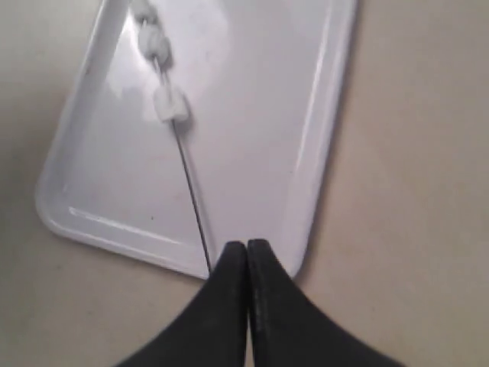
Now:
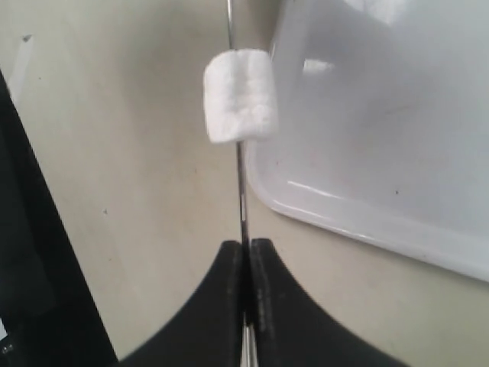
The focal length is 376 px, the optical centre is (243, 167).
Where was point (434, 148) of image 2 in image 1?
[177, 200]
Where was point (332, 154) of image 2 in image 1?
[110, 202]
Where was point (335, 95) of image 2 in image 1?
[115, 159]
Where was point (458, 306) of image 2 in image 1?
hidden
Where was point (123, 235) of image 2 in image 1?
out of view
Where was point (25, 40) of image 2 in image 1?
out of view
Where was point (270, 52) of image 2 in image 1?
[67, 122]
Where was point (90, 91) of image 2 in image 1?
out of view
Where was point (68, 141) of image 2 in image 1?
out of view
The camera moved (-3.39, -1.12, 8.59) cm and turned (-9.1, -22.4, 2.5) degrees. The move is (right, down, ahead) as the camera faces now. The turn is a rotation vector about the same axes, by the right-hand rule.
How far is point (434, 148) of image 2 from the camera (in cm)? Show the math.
In image 1: (177, 200)
Lens distortion: small
With the camera's turn undone = (177, 200) rotated by (9.1, 22.4, -2.5) degrees = (326, 139)
Shift in x = 326 - 434 = -108 px
Pixels from centre = 326 - 243 = 83 px
Depth = (focal length * move right - pixels from centre * move ahead) / shift = (376 * (-3.39) - 83 * 8.59) / (-108) = (-1274.64 - 712.97) / (-108) = -1987.61 / (-108) = 18.4 cm
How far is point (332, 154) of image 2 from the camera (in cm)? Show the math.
In image 1: (110, 202)
Lens distortion: small
With the camera's turn undone = (110, 202) rotated by (9.1, 22.4, -2.5) degrees = (263, 143)
Shift in x = 263 - 332 = -69 px
Pixels from centre = 263 - 243 = 20 px
Depth = (focal length * move right - pixels from centre * move ahead) / shift = (376 * (-3.39) - 20 * 8.59) / (-69) = (-1274.64 - 171.8) / (-69) = -1446.44 / (-69) = 21.0 cm
